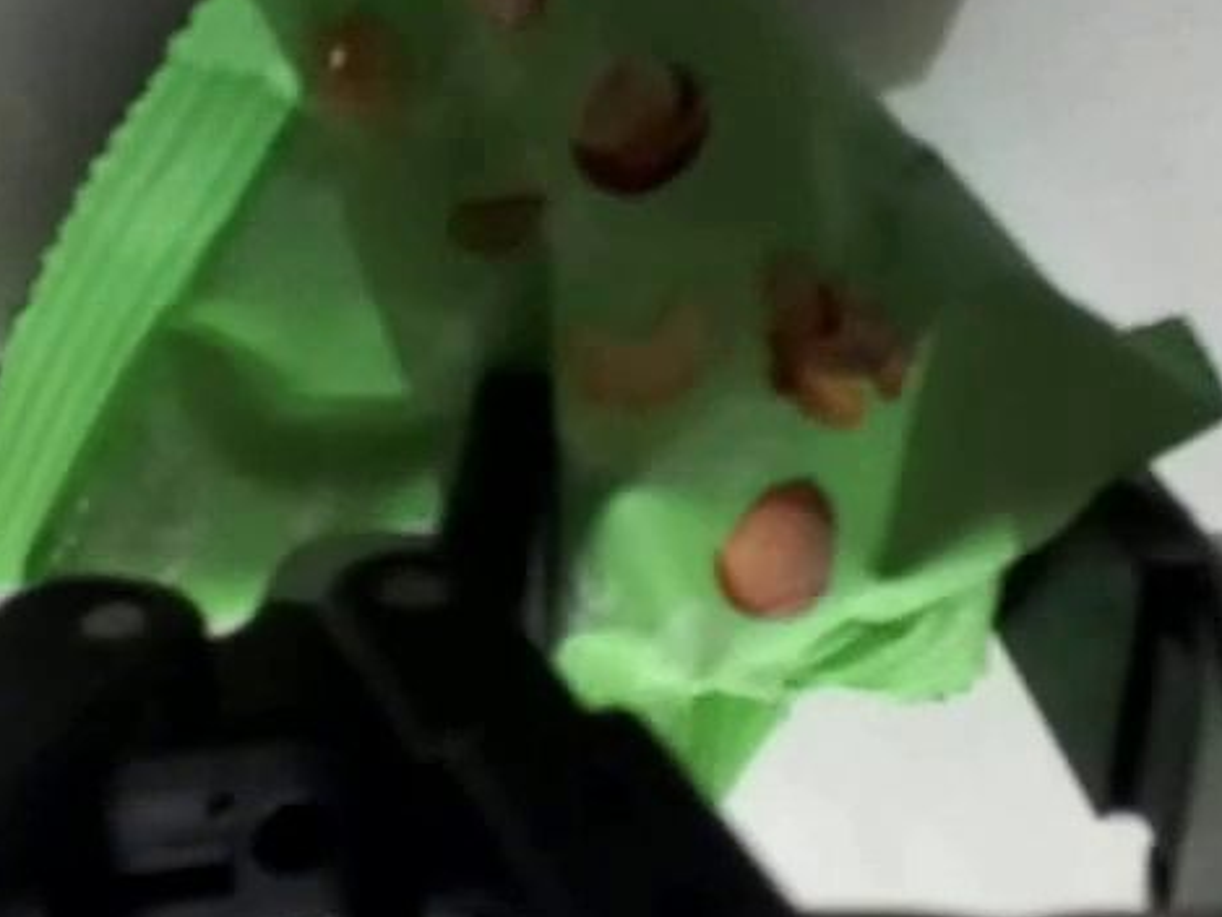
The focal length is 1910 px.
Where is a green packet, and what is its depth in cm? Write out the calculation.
Pixel: (498, 136)
Endpoints: (156, 73), (1006, 565)
Span in the image = √((1006 - 156)² + (565 - 73)²) = 982 px
Physical span ≈ 7.2 cm
Distance from the camera = focal length · physical span / span in the image = 1910 · 7.2 / 982 = 14.0 cm
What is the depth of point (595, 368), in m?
0.139
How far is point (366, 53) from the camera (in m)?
0.140
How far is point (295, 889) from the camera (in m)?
0.120
